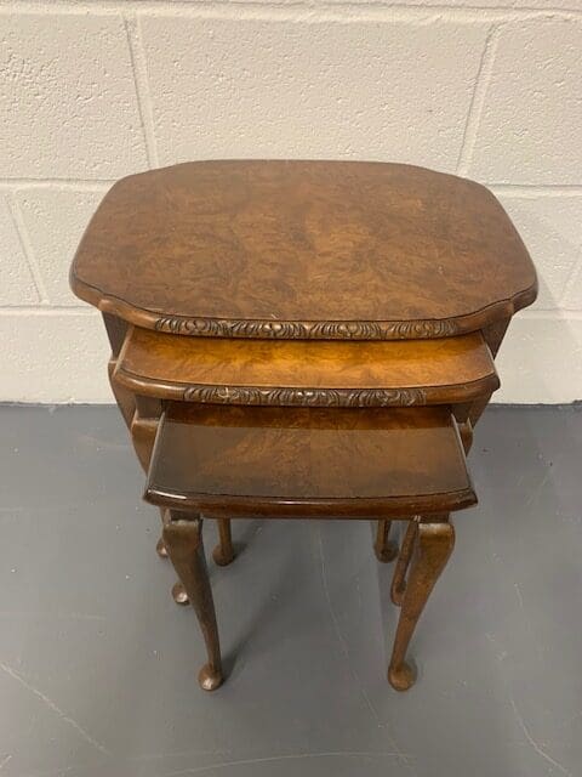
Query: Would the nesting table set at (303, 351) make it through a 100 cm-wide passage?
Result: Yes
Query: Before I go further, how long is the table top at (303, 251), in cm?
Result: 50.8
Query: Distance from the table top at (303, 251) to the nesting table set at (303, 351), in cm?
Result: 14.2
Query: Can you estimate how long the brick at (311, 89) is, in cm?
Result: 44.3
